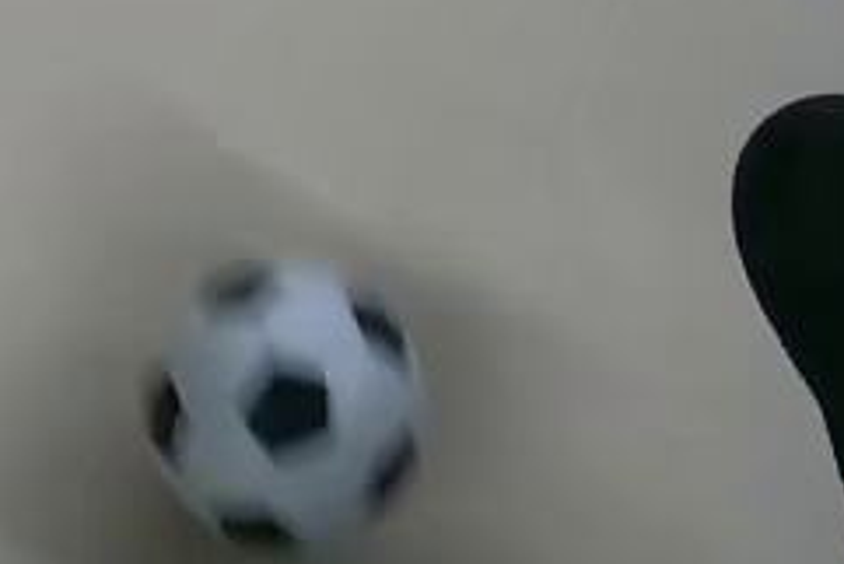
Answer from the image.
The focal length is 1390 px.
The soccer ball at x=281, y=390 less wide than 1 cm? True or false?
false
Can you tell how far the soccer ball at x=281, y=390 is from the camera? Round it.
About 0.11 m from the camera.
